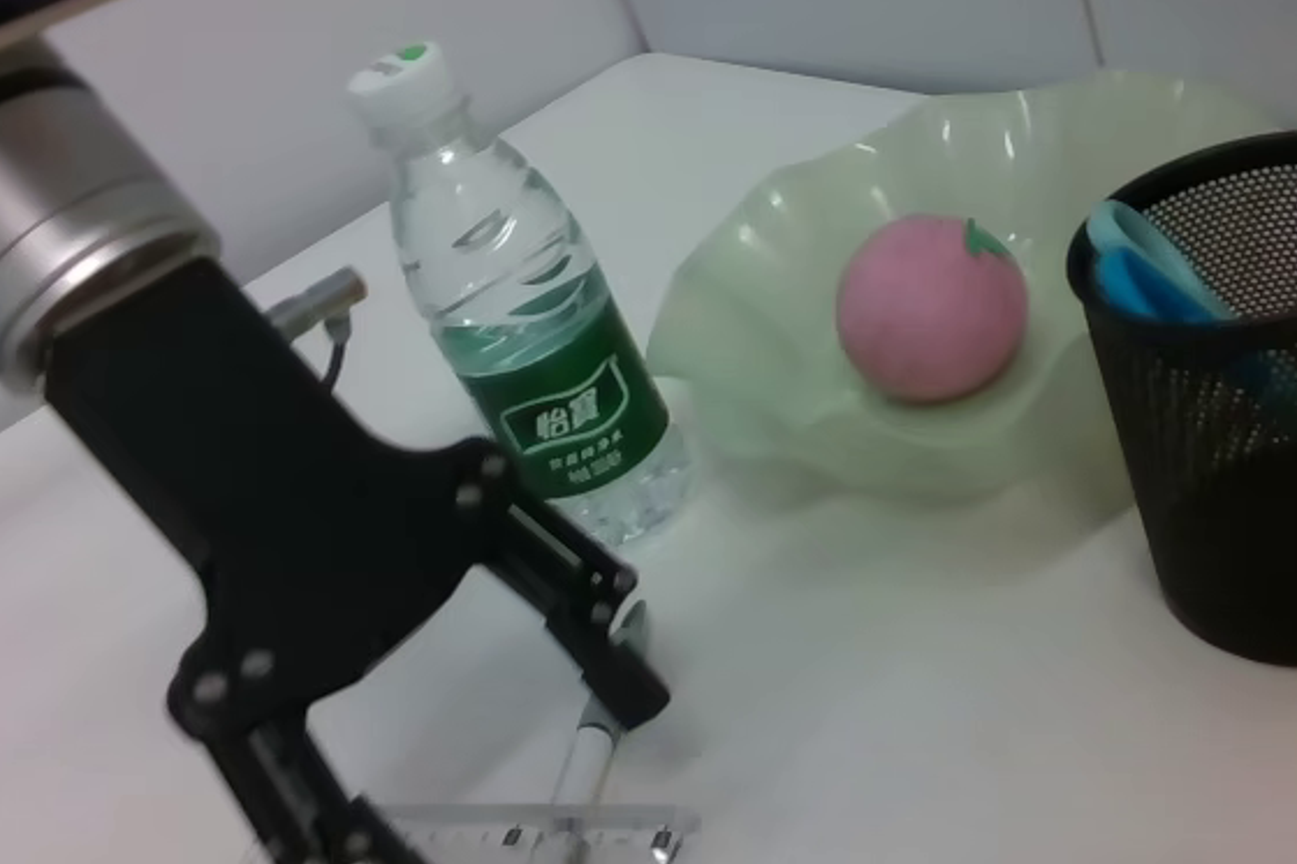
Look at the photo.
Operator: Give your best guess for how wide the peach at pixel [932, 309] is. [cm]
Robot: roughly 6.4 centimeters
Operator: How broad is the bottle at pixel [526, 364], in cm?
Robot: Maybe 5.8 centimeters.
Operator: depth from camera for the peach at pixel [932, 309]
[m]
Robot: Its depth is about 0.453 meters.
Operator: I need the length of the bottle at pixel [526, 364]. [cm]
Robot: Approximately 17.7 centimeters.
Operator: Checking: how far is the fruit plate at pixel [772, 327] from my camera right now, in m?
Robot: Roughly 0.518 meters.
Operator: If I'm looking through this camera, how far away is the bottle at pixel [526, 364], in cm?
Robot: It's about 44.1 centimeters away.
